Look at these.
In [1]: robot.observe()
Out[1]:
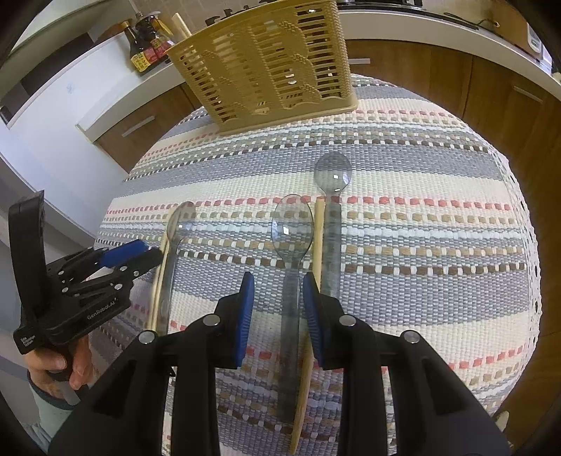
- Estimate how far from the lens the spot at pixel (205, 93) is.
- about 20.6cm
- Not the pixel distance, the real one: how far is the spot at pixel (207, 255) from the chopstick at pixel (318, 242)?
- about 9.8cm
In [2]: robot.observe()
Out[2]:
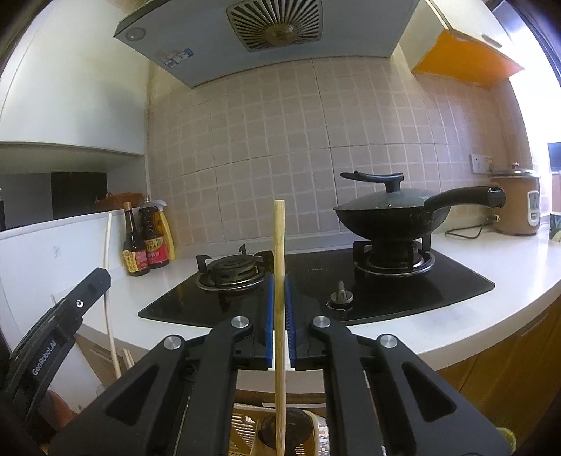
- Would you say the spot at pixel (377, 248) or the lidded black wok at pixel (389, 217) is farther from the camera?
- the spot at pixel (377, 248)
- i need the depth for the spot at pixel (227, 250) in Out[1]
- about 18.0cm
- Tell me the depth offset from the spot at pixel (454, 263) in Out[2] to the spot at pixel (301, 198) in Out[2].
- about 38.6cm
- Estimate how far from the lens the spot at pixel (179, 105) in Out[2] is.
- about 78.4cm
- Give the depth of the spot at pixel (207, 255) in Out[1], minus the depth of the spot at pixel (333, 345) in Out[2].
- 11.9cm
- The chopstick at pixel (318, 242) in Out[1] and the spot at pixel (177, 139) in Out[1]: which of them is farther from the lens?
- the spot at pixel (177, 139) in Out[1]
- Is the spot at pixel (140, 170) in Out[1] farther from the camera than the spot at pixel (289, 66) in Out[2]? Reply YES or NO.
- NO
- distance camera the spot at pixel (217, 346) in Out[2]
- about 6.4cm
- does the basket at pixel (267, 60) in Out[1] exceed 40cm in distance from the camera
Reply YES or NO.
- NO
